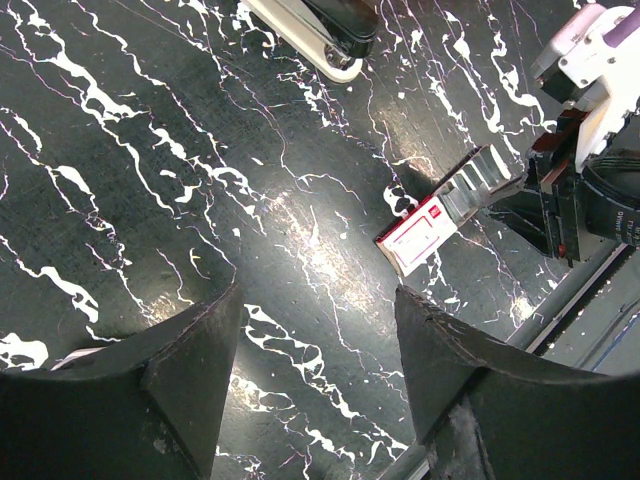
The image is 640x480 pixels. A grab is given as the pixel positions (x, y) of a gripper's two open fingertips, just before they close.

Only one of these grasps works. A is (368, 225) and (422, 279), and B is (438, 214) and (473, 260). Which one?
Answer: A

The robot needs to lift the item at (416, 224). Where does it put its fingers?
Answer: [[406, 199], [442, 252]]

